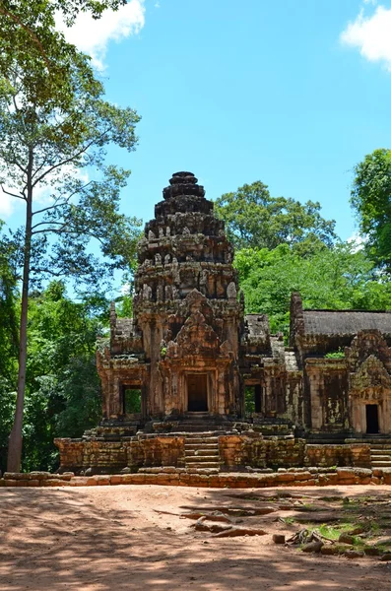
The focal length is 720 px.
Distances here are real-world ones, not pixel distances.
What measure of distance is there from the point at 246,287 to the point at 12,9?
25889mm

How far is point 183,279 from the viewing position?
26.8 meters

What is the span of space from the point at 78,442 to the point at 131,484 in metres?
7.00

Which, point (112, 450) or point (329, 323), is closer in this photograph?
point (112, 450)

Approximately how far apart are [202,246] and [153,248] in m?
1.99

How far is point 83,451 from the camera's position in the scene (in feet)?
77.0

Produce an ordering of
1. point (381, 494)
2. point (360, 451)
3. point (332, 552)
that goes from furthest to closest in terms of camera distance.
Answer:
point (360, 451), point (381, 494), point (332, 552)

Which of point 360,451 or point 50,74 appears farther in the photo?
point 360,451

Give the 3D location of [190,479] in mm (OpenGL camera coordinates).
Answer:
(-116, -4329, -17031)

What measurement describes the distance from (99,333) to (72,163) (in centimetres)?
836

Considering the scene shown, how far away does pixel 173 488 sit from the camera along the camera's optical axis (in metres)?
15.2

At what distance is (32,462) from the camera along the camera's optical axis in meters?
33.4

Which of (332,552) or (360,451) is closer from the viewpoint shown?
(332,552)

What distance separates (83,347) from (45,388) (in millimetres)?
2593

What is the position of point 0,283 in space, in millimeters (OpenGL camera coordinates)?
(-8024, 507, -29734)

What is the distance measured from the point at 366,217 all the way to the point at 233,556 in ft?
121

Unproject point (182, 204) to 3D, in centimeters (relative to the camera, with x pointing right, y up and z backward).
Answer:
(-50, 358, -2841)

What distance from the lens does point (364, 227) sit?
43812 millimetres

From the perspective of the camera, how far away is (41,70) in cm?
1689

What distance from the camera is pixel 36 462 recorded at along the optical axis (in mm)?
33156

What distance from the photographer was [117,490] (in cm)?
1475

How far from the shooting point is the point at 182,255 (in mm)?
27266

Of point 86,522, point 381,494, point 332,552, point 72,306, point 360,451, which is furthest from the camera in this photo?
point 72,306
